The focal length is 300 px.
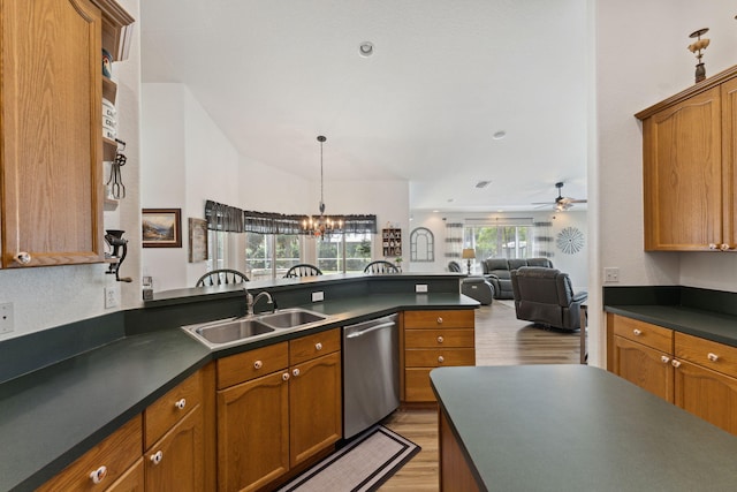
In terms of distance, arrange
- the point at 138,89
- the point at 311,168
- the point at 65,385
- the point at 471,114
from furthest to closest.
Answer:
the point at 311,168 → the point at 471,114 → the point at 138,89 → the point at 65,385

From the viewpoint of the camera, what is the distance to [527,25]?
263 centimetres

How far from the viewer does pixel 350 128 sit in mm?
4395

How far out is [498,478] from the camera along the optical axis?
22.3 inches

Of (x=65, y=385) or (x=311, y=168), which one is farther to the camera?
(x=311, y=168)

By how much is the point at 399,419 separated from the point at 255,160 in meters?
4.67

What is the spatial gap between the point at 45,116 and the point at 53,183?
0.20 metres

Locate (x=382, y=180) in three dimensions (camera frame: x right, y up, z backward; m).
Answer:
(0.31, 1.42, -6.49)

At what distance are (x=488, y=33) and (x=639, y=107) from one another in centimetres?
140

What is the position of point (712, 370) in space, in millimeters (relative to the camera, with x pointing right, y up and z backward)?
(1683, -609, -1464)

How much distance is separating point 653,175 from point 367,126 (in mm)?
3281

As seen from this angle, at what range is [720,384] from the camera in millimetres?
1434

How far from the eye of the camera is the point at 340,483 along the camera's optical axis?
1.73 m

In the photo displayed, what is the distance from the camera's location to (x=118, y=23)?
1143mm

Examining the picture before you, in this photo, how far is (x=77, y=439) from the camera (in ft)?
2.39

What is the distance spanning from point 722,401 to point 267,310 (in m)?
2.54

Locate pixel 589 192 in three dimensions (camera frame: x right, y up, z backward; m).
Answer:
(1.62, 0.39, -2.20)

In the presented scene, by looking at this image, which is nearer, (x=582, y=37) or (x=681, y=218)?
(x=681, y=218)

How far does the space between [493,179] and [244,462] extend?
670 cm

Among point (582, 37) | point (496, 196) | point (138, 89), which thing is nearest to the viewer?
point (138, 89)

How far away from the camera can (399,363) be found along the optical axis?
7.91ft

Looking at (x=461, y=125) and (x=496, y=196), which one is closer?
(x=461, y=125)

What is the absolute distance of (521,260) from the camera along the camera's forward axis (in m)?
8.40
